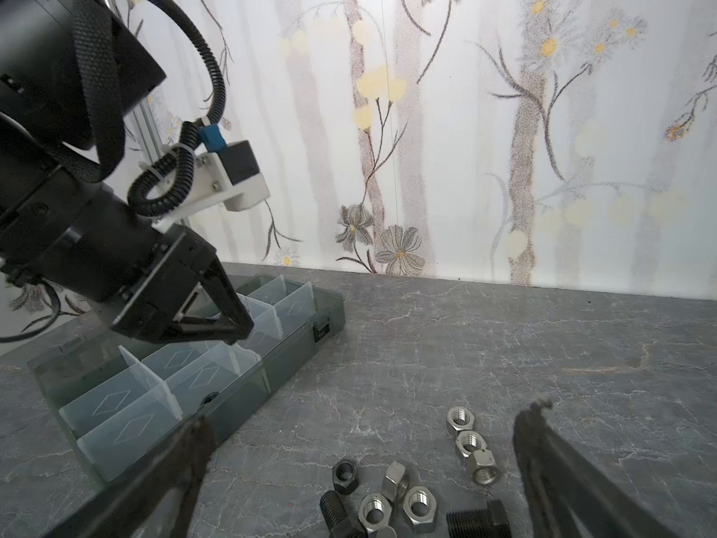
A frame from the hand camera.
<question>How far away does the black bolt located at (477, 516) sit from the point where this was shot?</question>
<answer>Somewhere near 21.7 centimeters.</answer>
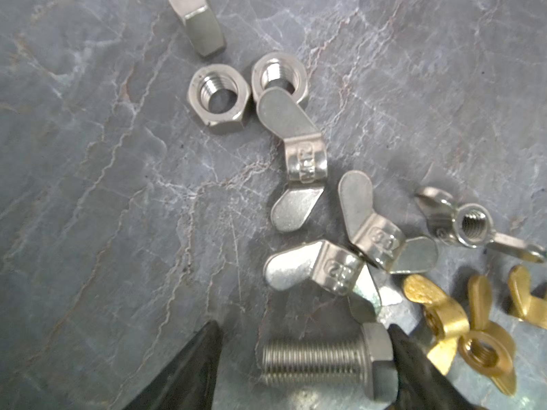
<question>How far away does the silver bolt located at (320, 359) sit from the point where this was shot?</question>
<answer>Somewhere near 8.5 centimeters.</answer>
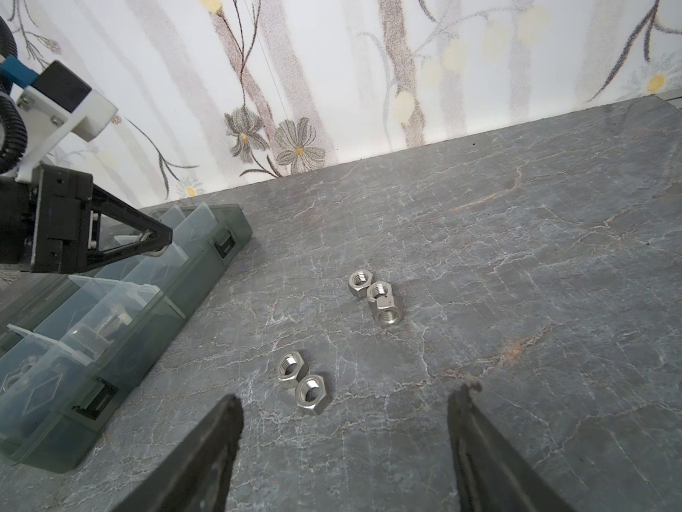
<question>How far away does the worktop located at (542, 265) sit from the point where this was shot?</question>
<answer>Somewhere near 25.5 centimeters.</answer>
